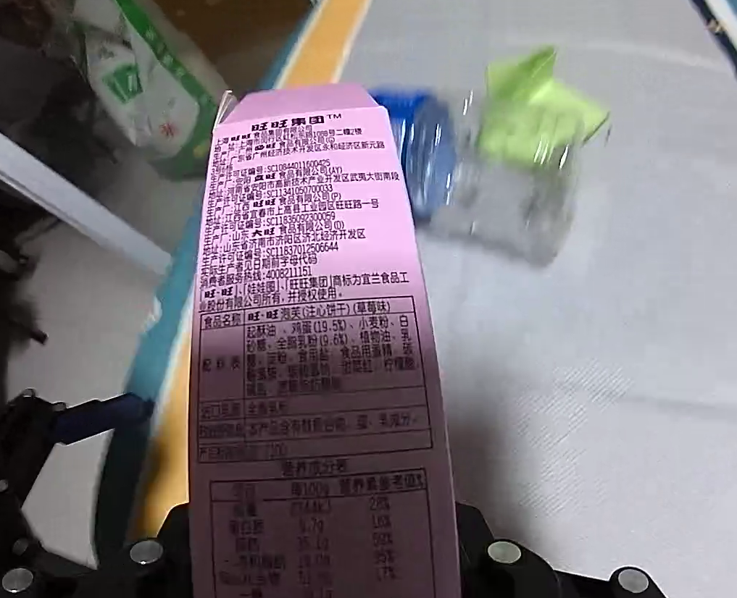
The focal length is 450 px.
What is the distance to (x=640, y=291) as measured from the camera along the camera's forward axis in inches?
7.48

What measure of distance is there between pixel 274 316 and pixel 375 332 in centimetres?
2.0

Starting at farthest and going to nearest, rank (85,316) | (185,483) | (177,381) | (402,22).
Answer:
(85,316) → (402,22) → (177,381) → (185,483)

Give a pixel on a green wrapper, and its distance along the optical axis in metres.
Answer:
(535, 102), 0.253 metres

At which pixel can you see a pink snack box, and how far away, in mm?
(310, 355), 83 mm

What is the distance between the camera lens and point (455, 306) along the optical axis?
0.219 metres

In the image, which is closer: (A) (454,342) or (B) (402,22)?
(A) (454,342)

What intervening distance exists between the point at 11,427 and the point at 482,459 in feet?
0.803

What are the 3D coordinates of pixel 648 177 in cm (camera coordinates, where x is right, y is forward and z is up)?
(15.9, 21.1, 7.4)

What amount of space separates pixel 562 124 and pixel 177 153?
97.4cm

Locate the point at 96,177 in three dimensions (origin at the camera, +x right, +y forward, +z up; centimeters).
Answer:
(-90.4, 128.2, 44.9)

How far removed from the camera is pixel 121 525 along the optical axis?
8.90 inches

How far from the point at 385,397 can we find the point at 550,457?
0.131m

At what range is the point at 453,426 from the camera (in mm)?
194

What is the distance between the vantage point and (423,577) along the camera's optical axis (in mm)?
64

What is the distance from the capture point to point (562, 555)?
15.5 cm

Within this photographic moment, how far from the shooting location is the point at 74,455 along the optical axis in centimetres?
96.4

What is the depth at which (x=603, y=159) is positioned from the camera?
0.225 meters

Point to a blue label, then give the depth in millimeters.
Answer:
(425, 152), 213 millimeters

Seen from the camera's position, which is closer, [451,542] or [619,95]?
[451,542]
